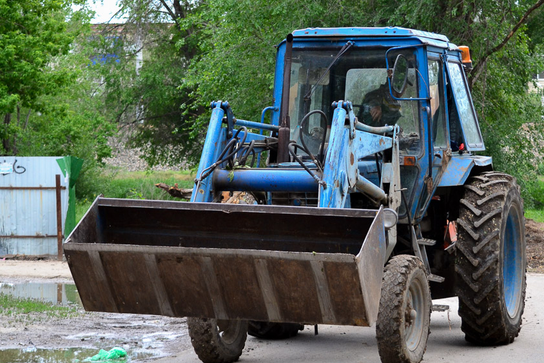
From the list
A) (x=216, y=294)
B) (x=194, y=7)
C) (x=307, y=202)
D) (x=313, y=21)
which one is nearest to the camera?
(x=216, y=294)

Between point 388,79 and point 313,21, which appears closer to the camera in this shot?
point 388,79

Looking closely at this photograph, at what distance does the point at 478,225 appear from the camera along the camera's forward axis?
790 cm

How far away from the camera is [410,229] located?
7.84 meters

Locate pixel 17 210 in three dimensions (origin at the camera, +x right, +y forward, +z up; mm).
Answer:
(-5371, 18329, -607)

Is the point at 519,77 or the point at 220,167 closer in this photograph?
the point at 220,167

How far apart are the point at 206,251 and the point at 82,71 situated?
3182 cm

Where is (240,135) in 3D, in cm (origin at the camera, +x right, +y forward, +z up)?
(-27, 738, 40)

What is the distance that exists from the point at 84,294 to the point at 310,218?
1.76 meters

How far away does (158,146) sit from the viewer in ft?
123

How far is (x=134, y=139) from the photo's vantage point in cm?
3747

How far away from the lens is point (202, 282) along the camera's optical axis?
6145mm

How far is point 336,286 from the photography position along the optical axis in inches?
231

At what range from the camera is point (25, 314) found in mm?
11099

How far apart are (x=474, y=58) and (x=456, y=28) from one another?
74cm

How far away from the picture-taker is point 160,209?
22.4ft

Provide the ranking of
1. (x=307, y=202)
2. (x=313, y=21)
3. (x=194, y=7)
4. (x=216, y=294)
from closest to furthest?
(x=216, y=294) → (x=307, y=202) → (x=313, y=21) → (x=194, y=7)

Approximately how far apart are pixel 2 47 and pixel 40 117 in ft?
38.3

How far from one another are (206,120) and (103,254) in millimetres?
21103

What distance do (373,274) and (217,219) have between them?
142 centimetres

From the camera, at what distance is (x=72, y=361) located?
838 cm

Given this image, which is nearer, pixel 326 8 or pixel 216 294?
pixel 216 294

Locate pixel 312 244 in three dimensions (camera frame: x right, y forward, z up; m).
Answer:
(0.32, 6.61, -0.49)
